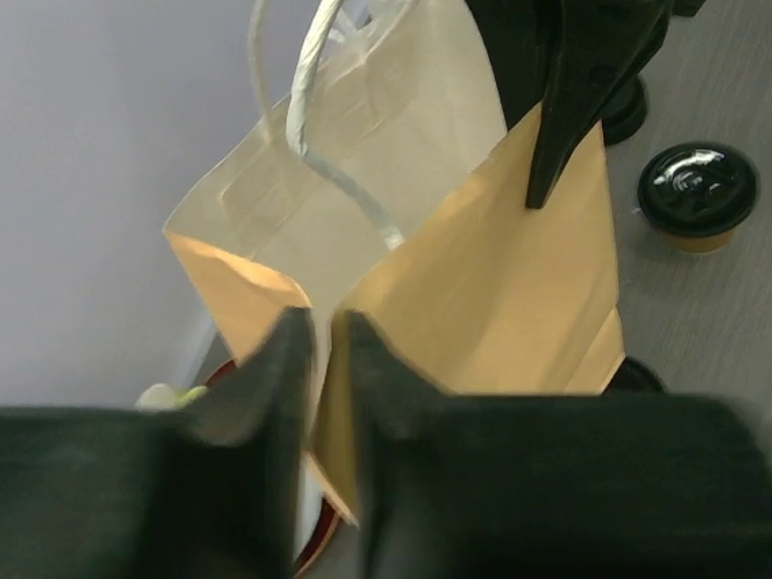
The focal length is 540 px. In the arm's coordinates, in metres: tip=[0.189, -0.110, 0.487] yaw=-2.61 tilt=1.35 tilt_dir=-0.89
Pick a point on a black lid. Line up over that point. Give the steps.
Black lid: at (697, 185)
Spot straight below the gripper: (435, 370)
Gap right in the image ≈ 0.131 m
Gap up in the image ≈ 0.193 m
Image right, in the arm's axes = (cos(yaw), sin(yaw)) = (cos(-2.61), sin(-2.61)) = (-0.862, -0.507)
Image up, in the arm's axes = (-sin(yaw), cos(yaw)) = (0.507, -0.862)
Move = gap right * image right + gap up * image up = 0.131 * (-0.862, -0.507) + 0.193 * (0.507, -0.862) = (-0.015, -0.233) m
New position = tip + move = (0.189, -0.110) + (-0.015, -0.233) = (0.174, -0.343) m
Distance to move = sqrt((-0.015)^2 + (-0.233)^2) = 0.233 m
Lined up before moving (within 0.02 m)? 0.233 >= 0.02, so no
